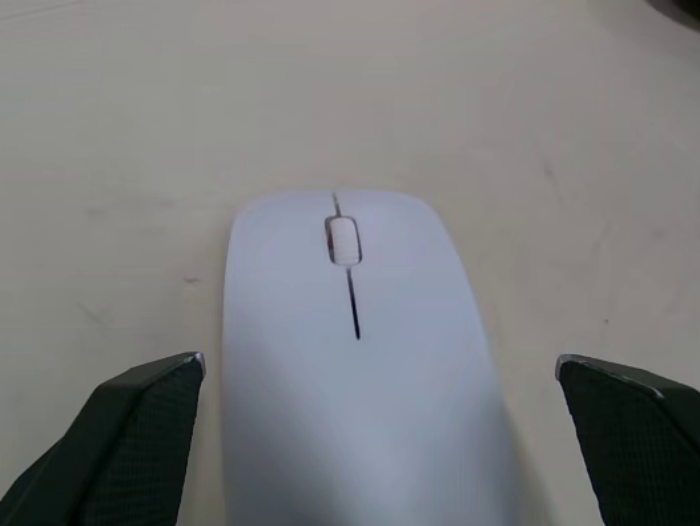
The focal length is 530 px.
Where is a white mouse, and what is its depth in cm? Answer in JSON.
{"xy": [371, 478], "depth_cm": 8.7}
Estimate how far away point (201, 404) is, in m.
0.117
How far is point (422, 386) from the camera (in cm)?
10.0
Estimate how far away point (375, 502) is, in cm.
8.5
